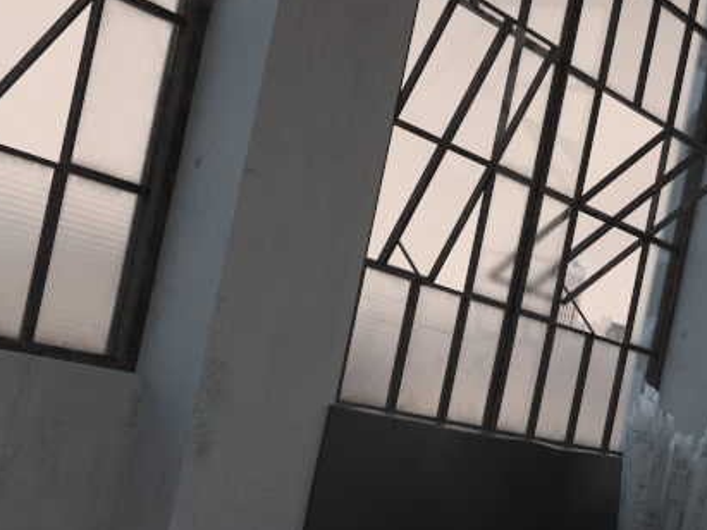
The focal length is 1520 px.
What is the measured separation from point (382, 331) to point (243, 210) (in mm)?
1086

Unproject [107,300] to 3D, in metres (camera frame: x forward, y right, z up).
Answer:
(3.92, -0.63, -0.09)

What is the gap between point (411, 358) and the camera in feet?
16.4

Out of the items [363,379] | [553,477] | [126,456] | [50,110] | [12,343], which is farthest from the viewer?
[50,110]

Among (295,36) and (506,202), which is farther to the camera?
(506,202)

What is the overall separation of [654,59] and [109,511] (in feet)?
10.4

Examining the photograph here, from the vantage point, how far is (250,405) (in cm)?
400

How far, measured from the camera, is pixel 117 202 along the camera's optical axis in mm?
3909

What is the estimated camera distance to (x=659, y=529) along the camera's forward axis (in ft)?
17.7

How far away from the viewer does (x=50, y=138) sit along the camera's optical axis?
18.0 meters

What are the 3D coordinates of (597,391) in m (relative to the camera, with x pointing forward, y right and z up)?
(6.04, 0.98, -0.50)

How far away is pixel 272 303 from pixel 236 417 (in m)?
0.31

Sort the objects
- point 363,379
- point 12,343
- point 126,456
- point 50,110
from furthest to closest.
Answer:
point 50,110 > point 363,379 > point 126,456 > point 12,343

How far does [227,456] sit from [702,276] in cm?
305

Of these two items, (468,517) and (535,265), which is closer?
(468,517)

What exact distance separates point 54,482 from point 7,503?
0.47 feet

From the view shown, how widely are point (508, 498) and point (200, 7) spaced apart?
2.01 meters

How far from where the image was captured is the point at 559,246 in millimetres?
5671

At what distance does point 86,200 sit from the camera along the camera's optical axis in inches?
151

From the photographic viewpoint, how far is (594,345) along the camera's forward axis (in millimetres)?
5972

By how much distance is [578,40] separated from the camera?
18.4 ft

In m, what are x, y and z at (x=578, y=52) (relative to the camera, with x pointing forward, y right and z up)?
(5.61, 0.82, 0.77)
